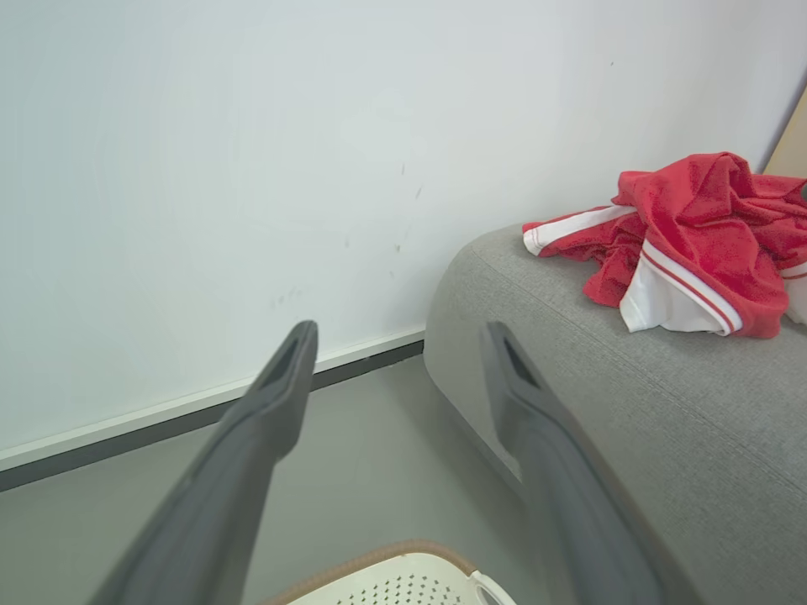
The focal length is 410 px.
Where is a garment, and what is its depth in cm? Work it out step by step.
Pixel: (706, 244)
Endpoints: (680, 330), (689, 156)
Span in pixels = sqrt((689 - 680)^2 + (330 - 156)^2) = 174 px
Physical span ≈ 16.2 cm
Distance = focal length * physical span / span in pixels = 410 * 16.2 / 174 = 38.2 cm
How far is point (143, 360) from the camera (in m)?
0.571
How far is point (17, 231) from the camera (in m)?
0.416
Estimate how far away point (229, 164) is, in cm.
48.5
